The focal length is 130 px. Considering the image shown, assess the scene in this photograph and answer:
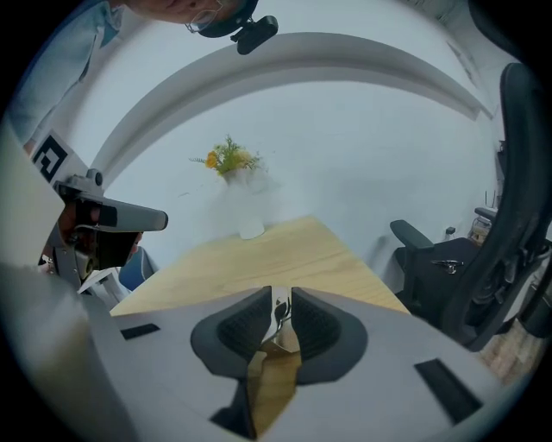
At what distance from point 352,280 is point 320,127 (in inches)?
22.49

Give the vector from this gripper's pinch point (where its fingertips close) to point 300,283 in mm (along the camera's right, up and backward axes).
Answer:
(45, -53, -95)

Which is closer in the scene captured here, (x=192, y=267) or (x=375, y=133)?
(x=192, y=267)

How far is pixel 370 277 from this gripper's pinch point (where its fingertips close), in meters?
0.165

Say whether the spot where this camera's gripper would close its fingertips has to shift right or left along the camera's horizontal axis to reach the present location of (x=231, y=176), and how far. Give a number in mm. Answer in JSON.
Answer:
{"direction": "left", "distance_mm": 145}

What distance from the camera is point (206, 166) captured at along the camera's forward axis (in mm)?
364

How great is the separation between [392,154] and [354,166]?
243 mm

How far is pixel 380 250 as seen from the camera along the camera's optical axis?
22.02 inches

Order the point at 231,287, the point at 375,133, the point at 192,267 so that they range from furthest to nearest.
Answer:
the point at 375,133 → the point at 192,267 → the point at 231,287

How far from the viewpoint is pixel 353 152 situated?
48.1 centimetres

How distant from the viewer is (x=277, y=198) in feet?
1.729

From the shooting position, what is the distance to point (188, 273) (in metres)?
0.324

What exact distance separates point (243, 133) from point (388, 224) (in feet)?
2.622

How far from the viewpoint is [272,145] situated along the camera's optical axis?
1.598ft

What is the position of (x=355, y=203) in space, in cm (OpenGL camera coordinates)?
(34.5, 7.3, -52.1)

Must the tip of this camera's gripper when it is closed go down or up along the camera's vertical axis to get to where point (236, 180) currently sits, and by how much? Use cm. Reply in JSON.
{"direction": "up", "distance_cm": 18.4}

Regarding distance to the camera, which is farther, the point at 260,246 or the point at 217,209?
the point at 217,209

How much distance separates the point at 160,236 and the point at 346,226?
0.961m

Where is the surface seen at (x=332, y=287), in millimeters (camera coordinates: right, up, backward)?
(82, -101, -174)

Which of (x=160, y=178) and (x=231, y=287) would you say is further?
(x=160, y=178)

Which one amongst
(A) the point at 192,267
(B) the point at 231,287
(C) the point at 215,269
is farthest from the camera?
(A) the point at 192,267

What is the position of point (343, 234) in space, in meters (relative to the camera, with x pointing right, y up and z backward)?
(0.298, -0.065, -0.548)

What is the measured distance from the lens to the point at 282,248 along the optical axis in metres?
0.340

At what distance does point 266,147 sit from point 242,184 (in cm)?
19.9

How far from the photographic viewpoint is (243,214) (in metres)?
0.430

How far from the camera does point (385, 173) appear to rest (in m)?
0.489

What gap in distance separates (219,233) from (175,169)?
38.3 cm
